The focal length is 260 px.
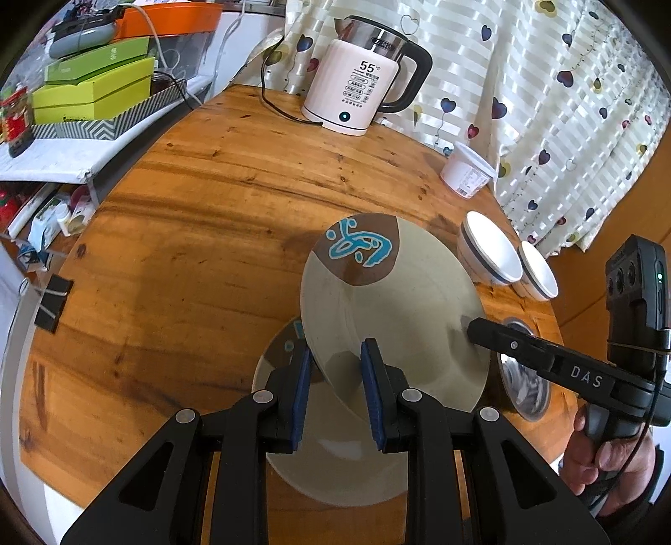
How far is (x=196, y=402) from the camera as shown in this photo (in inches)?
5.49

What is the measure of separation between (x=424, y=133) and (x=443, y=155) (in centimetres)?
10.6

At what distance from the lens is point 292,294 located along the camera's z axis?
0.697ft

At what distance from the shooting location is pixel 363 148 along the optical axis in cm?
42.9

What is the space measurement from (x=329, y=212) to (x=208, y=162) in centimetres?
16.4

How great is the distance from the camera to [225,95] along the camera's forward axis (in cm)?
39.7

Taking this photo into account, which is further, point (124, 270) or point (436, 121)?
point (436, 121)

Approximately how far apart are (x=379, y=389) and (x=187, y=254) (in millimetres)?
188

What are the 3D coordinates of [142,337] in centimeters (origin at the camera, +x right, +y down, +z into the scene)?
(-13.8, 4.1, 14.5)

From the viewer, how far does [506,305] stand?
0.331m

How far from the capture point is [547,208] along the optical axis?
753 millimetres

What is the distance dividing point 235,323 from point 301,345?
8.9cm

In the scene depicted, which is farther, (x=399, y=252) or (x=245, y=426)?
(x=399, y=252)

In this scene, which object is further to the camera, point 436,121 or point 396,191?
point 436,121

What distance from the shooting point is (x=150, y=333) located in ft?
0.490

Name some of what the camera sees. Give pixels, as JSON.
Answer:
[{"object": "curtain", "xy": [545, 84]}]

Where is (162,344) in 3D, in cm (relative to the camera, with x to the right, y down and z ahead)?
(-12.1, 4.5, 15.0)

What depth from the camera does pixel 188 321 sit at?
16.7 cm
